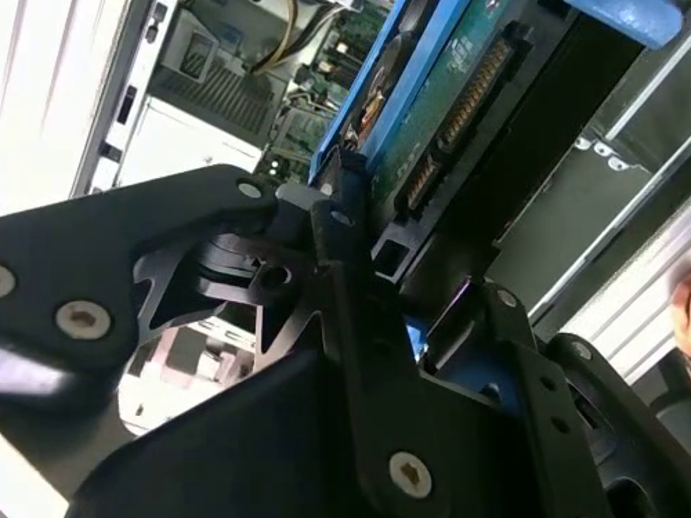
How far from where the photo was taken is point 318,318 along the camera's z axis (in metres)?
0.093

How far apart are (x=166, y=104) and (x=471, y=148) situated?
0.910 ft

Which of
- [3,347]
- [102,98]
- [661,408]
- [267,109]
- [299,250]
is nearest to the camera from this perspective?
[3,347]

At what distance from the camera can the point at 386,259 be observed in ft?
0.430

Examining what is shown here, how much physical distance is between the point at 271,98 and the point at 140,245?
0.375 metres

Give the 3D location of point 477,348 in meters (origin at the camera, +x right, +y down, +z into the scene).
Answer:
(0.027, 0.018, 0.112)

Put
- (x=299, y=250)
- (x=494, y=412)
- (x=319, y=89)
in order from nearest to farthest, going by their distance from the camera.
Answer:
(x=494, y=412) < (x=299, y=250) < (x=319, y=89)

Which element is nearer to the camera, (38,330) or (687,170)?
(38,330)

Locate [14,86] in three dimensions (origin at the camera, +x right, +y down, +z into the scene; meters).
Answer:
(-0.305, -0.159, 0.500)

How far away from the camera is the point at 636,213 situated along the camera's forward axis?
36.3 cm

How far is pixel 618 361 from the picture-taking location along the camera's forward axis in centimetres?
67.3

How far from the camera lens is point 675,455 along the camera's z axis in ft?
0.314

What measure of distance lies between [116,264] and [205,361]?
24.03 inches

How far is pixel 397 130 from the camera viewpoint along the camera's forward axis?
0.485 feet

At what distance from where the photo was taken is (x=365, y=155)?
16.0cm

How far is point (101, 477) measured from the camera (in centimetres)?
5.7

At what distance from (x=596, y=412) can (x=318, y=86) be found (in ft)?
1.363

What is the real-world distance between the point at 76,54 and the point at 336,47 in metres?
0.237

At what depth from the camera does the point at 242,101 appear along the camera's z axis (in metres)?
0.404

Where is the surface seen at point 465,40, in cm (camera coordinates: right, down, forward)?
(2.8, -5.1, 12.5)

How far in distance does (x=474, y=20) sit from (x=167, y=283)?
0.089 m

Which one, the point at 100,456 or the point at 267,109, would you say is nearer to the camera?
the point at 100,456

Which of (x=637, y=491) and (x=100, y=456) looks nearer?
(x=100, y=456)
